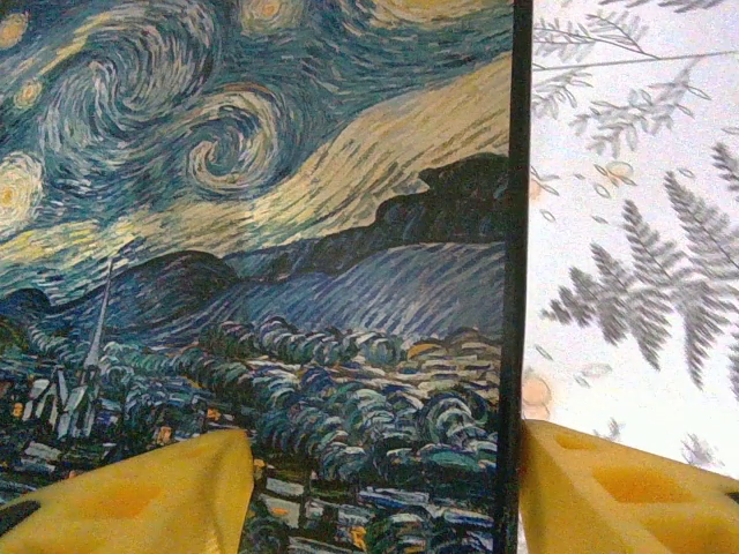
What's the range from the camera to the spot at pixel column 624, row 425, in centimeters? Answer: 15 cm
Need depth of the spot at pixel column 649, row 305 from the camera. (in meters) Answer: 0.16 m
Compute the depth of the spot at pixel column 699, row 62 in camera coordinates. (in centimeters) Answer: 18 cm
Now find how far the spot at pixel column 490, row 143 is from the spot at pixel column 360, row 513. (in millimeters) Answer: 85 mm
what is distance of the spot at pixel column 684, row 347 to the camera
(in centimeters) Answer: 15 cm
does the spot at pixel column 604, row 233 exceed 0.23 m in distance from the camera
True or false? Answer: False
